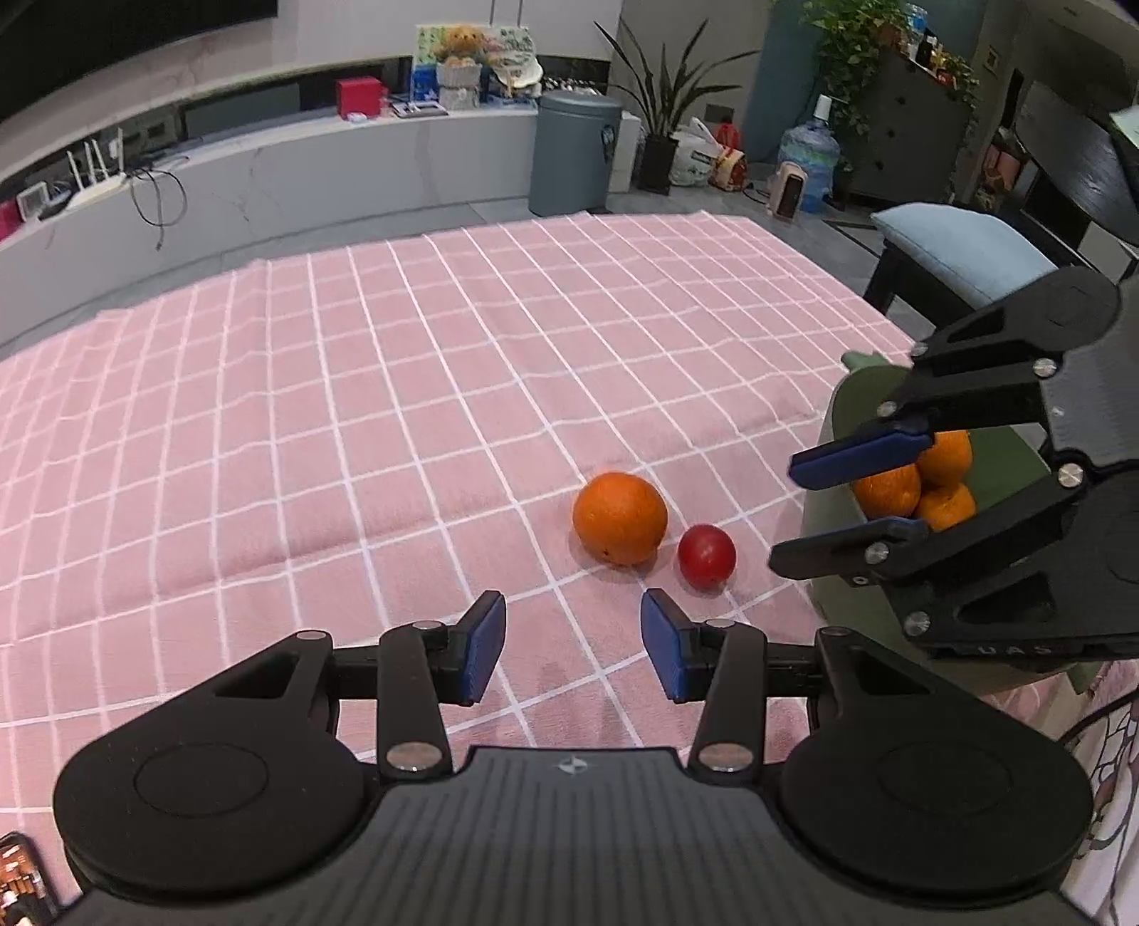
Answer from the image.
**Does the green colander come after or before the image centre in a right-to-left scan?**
before

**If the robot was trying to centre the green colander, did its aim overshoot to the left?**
yes

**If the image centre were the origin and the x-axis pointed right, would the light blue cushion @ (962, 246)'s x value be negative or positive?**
positive

